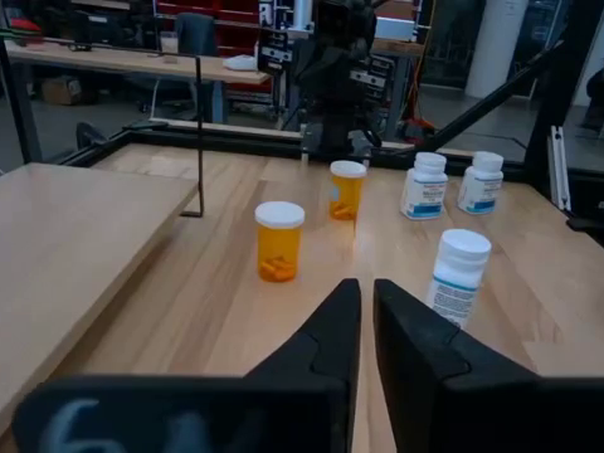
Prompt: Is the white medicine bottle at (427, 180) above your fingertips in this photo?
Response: Yes.

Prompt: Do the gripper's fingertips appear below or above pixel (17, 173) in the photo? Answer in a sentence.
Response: In the photo, the gripper's fingertips are below pixel (17, 173).

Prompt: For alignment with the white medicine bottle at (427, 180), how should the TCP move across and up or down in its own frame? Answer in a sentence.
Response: It's 10.6 centimetres right and 6.4 centimetres down in the gripper's frame.

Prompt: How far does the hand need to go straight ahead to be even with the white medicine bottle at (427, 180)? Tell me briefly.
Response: Estimated 42.2 centimetres.

